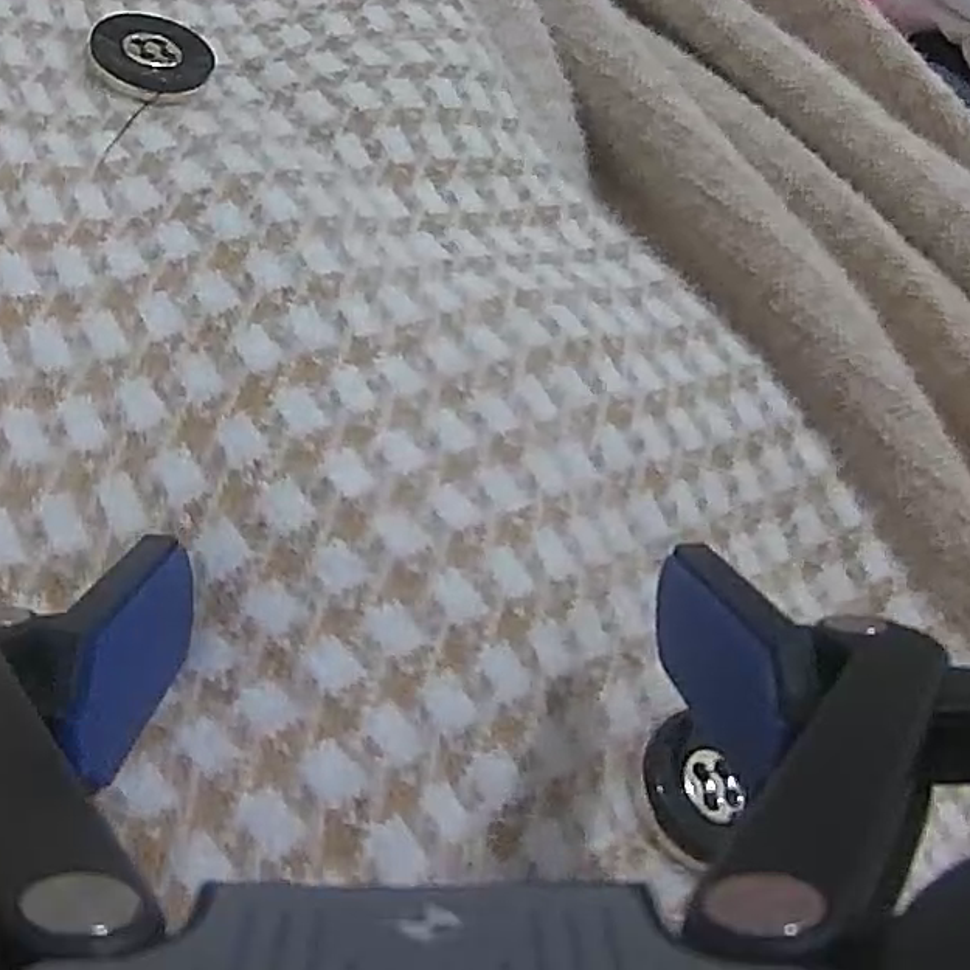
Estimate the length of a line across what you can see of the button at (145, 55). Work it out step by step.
Real size ≈ 2.7 cm
Opposite edges: (90, 35), (208, 78)
Size in the image = √((208 - 90)² + (78 - 35)²) = 126 px
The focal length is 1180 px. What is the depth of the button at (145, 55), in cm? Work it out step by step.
Distance from the camera = focal length · real size / size in the image = 1180 · 2.7 / 126 = 25.3 cm
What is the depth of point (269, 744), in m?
0.150
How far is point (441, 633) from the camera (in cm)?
17.3
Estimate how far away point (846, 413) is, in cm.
25.6
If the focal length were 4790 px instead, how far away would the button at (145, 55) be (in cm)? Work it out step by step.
Distance from the camera = focal length · real size / size in the image = 4790 · 2.7 / 126 = 102.6 cm
